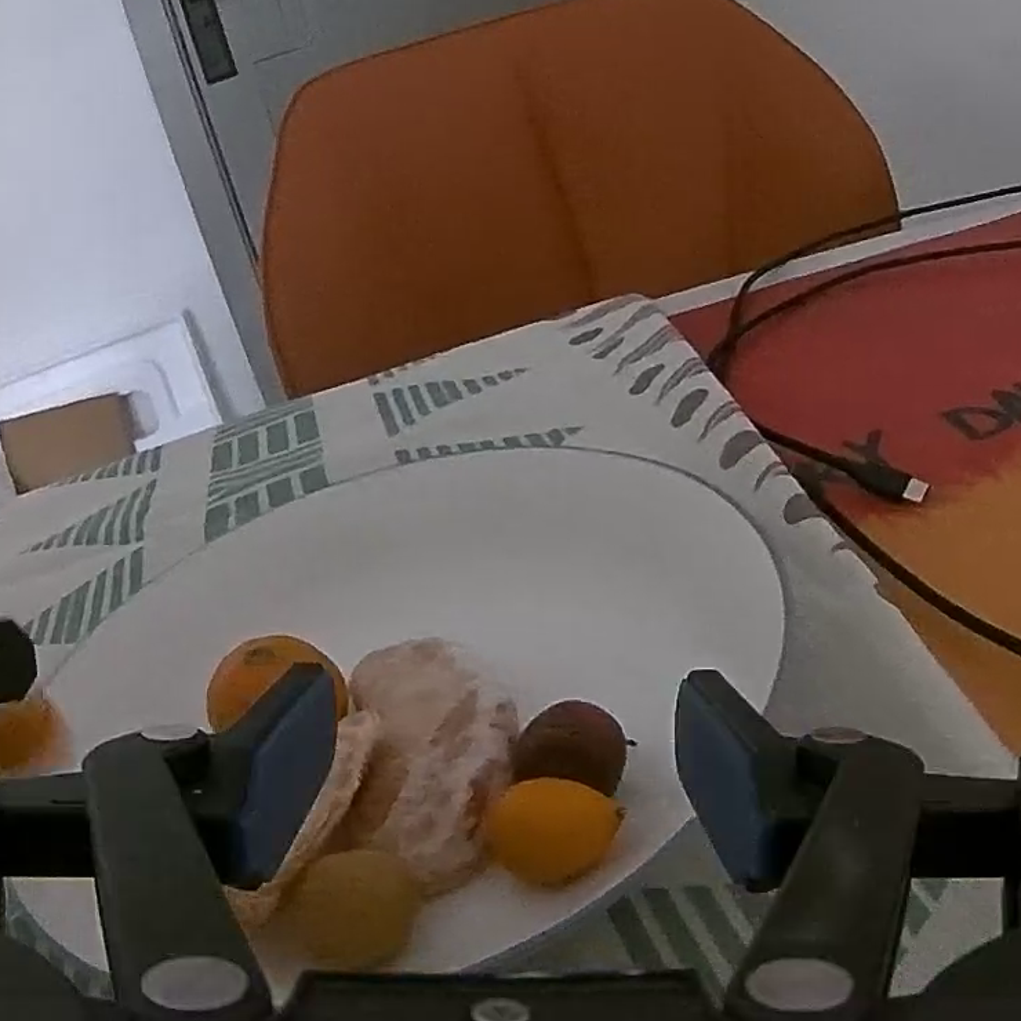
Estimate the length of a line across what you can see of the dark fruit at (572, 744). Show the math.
Real span: about 2.5 cm
Edge pixels: (517, 737), (626, 752)
Span in the image = sqrt((626 - 517)^2 + (752 - 737)^2) = 110 px
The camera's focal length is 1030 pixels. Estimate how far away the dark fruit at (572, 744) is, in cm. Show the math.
Depth = focal length * real span / span in the image = 1030 * 2.5 / 110 = 23.4 cm
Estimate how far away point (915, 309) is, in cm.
44.5
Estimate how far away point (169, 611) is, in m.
0.31
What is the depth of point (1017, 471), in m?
0.31
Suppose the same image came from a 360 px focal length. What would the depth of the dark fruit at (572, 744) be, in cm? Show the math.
Depth = focal length * real span / span in the image = 360 * 2.5 / 110 = 8.2 cm
